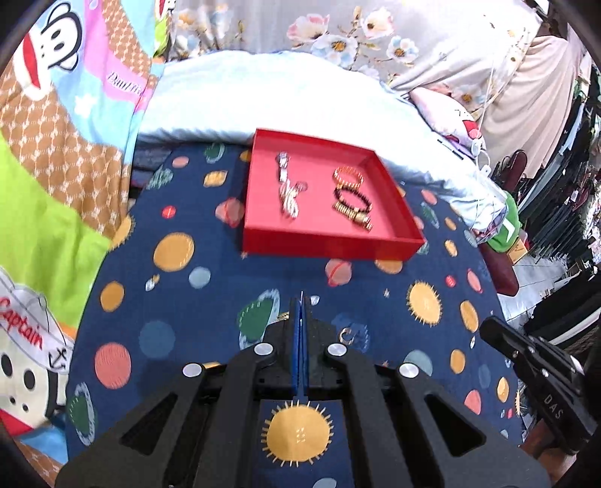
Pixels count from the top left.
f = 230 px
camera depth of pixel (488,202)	59.1cm.
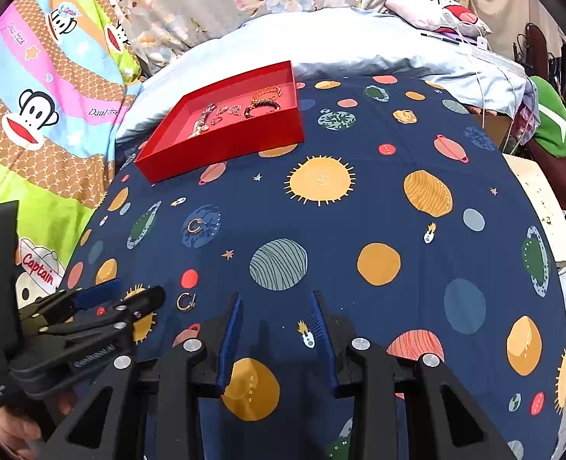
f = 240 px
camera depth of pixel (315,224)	20.6cm.
